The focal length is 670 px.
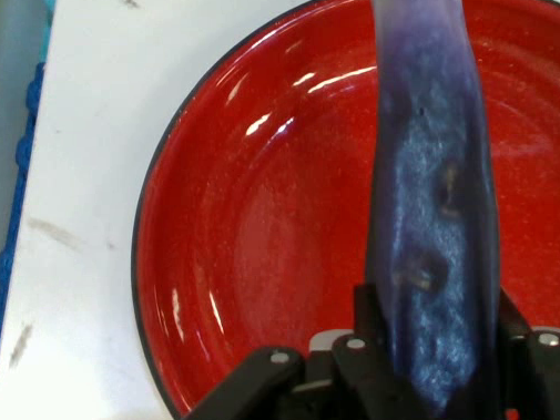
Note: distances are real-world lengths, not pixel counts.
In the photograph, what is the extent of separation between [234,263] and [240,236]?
13 millimetres

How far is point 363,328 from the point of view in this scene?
0.150 metres

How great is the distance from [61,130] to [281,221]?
12.1cm

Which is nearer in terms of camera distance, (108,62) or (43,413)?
(43,413)

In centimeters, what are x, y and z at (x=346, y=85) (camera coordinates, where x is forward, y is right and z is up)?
(32.2, 3.2, 6.0)

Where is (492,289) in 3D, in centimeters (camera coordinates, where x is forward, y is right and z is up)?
(15.8, 5.0, -1.9)

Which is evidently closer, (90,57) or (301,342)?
(301,342)

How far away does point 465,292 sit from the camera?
0.156 m

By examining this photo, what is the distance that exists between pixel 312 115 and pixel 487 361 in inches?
7.45

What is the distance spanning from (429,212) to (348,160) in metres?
0.154

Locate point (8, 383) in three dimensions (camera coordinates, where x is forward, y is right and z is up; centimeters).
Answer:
(30.8, -12.1, -7.8)

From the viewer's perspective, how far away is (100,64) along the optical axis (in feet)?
1.135

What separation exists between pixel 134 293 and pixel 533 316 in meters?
0.169

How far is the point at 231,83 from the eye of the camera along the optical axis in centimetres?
30.2

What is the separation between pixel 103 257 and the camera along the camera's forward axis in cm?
31.9

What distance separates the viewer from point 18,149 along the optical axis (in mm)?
744

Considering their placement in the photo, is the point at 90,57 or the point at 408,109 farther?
the point at 90,57

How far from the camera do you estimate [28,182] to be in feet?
1.096

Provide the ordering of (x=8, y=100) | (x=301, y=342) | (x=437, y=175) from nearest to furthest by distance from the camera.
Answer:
(x=437, y=175), (x=301, y=342), (x=8, y=100)

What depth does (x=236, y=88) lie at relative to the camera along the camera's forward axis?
0.305 metres

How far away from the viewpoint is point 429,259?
0.523 ft

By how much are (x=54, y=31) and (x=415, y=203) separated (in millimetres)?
259

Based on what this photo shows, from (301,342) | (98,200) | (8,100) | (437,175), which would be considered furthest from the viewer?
(8,100)
